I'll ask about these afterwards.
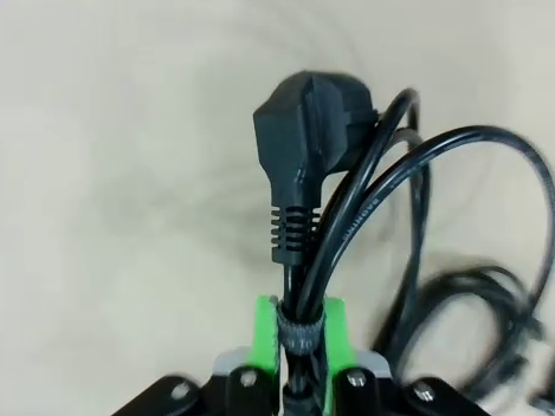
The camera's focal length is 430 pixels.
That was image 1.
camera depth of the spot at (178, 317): 28 cm
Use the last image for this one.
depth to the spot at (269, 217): 27 cm
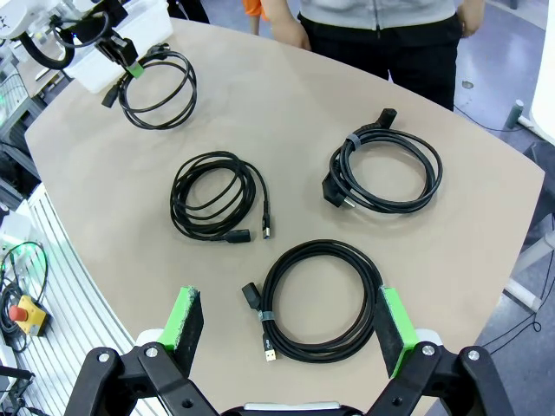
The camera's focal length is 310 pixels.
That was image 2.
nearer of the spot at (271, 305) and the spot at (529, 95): the spot at (271, 305)
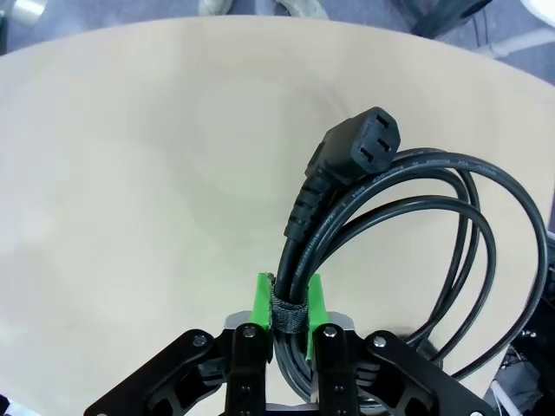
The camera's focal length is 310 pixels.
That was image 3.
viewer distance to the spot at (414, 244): 29 cm
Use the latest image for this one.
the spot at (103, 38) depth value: 24 cm
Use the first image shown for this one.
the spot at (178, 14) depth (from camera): 22 cm
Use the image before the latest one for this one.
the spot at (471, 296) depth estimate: 34 cm
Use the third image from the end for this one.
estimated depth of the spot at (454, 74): 26 cm
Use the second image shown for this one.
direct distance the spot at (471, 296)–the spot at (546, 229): 122 cm
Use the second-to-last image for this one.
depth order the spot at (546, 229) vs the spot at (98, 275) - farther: the spot at (546, 229)
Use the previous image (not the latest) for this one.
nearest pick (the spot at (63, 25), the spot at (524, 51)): the spot at (63, 25)
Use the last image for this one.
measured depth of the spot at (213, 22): 24 cm
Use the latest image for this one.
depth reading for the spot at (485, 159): 27 cm
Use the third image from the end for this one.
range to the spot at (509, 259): 31 cm
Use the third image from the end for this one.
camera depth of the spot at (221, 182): 26 cm
